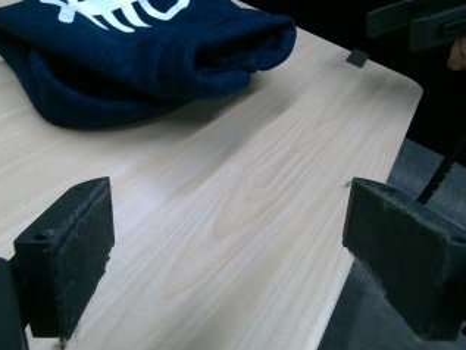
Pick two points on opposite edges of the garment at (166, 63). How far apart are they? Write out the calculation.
True span ≈ 20.2 cm
Edges: (9, 63), (278, 63)
Apparent span = 278 - 9 = 269 px
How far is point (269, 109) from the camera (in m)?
0.279
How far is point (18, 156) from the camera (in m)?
0.190
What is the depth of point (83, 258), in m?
0.076
